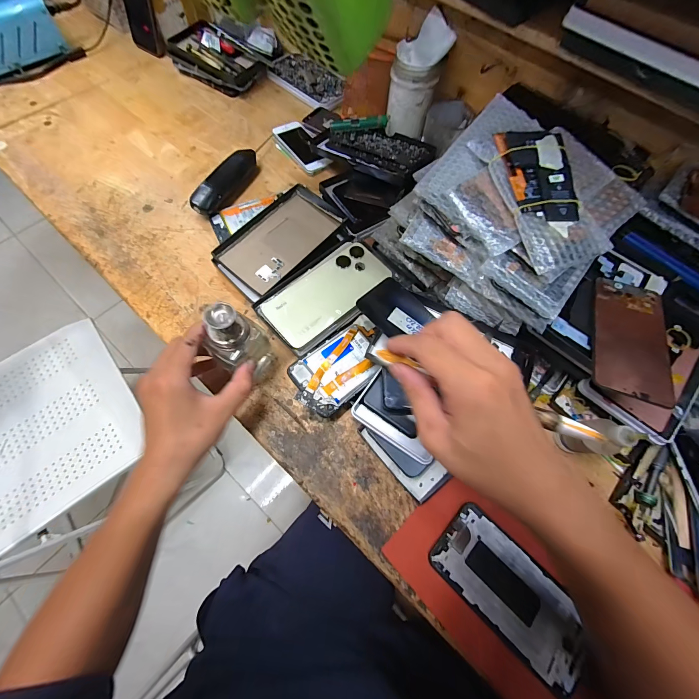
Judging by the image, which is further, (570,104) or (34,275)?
(34,275)

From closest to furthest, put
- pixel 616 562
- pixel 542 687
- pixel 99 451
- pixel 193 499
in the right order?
pixel 616 562 → pixel 542 687 → pixel 99 451 → pixel 193 499

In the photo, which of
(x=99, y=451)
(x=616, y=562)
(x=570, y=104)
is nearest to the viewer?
(x=616, y=562)

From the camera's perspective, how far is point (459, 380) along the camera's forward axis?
0.196 m

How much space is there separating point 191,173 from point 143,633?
3.472 feet

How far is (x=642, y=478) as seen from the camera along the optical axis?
1.163 ft

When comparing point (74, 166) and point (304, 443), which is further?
point (74, 166)

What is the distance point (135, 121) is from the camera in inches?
22.16

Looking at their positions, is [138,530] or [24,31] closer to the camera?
[138,530]

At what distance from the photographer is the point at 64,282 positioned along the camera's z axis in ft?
3.989

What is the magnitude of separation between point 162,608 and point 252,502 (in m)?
0.314

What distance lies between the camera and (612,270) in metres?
0.387

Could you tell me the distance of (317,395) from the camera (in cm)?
36.0

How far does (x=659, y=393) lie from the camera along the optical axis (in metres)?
0.306

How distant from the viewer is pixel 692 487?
332 millimetres

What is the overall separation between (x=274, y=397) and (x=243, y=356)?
0.258ft

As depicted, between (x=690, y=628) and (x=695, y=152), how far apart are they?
468 mm

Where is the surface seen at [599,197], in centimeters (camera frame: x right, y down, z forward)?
(26.6, -16.2, 33.7)

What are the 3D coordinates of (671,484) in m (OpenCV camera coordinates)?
(0.354, 0.148, 0.347)

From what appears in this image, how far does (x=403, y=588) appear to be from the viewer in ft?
1.030

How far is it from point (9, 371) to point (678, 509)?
3.696 ft

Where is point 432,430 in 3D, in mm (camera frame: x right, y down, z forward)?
(58, 57, 222)

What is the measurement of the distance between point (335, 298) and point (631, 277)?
36.0cm
